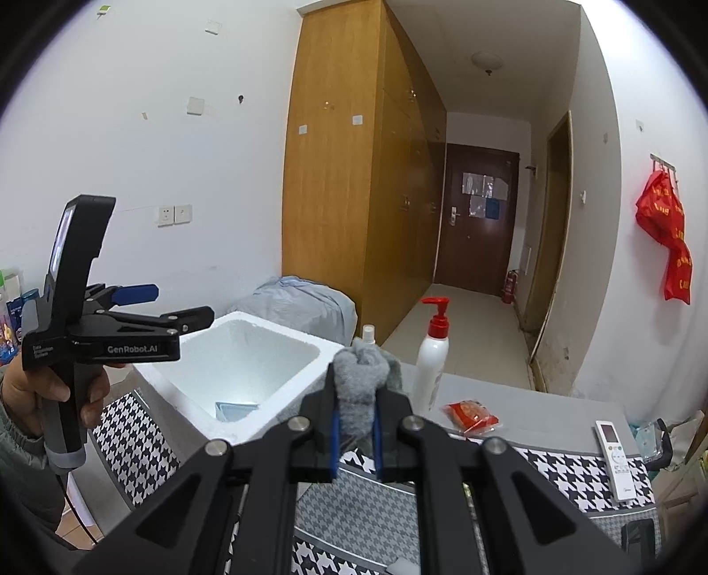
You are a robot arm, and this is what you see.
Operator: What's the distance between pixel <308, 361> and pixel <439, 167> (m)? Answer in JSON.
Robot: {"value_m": 3.38}
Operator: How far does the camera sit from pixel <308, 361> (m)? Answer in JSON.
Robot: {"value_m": 0.30}
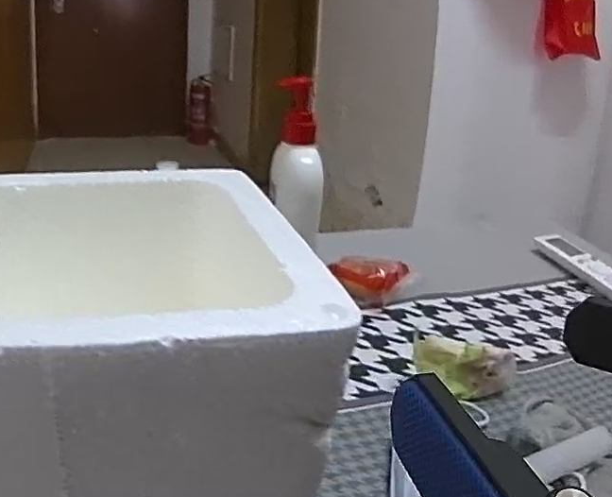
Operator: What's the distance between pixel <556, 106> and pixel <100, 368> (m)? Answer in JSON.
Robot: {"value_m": 1.81}
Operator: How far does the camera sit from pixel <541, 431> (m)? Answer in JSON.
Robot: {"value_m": 0.36}
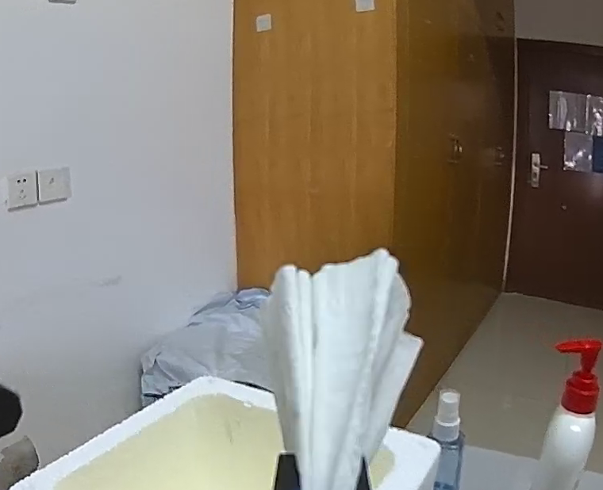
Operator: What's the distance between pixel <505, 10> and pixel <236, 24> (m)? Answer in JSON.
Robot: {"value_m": 2.32}
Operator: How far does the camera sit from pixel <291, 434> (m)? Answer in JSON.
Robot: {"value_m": 0.11}
